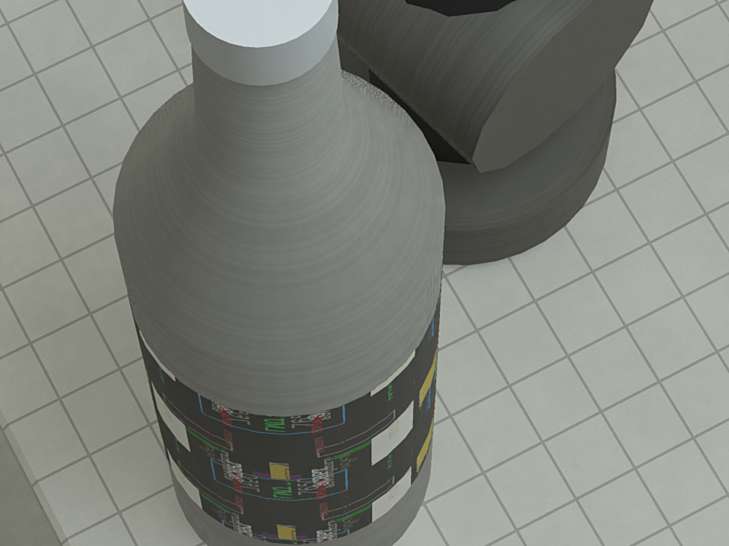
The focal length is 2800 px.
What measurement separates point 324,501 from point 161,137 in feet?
0.49

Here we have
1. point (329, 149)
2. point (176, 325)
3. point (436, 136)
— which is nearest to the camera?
point (329, 149)

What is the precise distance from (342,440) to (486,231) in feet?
0.46

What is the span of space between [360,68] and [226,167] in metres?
0.24

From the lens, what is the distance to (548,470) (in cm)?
81.1

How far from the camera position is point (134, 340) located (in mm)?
826

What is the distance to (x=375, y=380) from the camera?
657 mm

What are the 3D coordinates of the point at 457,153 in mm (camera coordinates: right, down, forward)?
(27, -34, 802)

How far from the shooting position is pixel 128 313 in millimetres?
829

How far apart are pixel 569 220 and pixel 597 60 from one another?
0.268 ft

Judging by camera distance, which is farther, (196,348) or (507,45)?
(507,45)

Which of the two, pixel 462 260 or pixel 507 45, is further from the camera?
pixel 462 260

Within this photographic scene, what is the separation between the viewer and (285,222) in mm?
595

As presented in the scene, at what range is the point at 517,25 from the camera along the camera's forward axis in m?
0.72

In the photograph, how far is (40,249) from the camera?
0.84m

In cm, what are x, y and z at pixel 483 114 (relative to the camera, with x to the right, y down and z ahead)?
(3.1, -4.1, 72.8)

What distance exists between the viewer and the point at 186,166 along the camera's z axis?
0.60 metres
